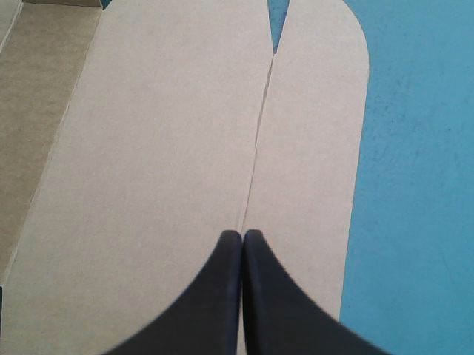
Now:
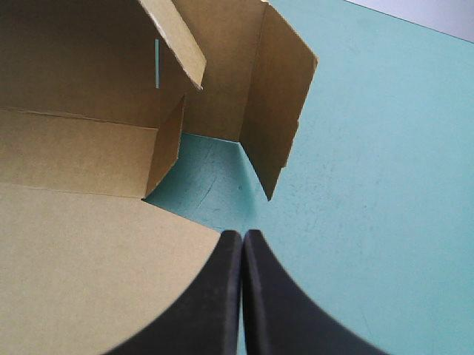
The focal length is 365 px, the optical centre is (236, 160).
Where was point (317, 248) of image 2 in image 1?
[387, 179]
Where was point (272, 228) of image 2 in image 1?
[332, 158]
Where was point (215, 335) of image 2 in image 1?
on the gripper
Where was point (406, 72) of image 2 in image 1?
out of view
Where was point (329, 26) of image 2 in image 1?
out of view
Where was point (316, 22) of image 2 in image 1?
out of view
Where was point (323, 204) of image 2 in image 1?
[396, 128]
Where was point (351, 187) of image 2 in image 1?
[432, 106]
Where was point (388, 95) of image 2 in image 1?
out of view
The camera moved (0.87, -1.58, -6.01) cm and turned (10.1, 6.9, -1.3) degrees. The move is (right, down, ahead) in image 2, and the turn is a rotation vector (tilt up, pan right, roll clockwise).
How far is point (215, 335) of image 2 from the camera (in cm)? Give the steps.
Match in image 1: it moves with the camera, so can't triangulate
Depth by eye ~ 6.5 cm
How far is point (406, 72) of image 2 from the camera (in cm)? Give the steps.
Match in image 1: out of view, so can't triangulate
Depth by eye ~ 57.2 cm
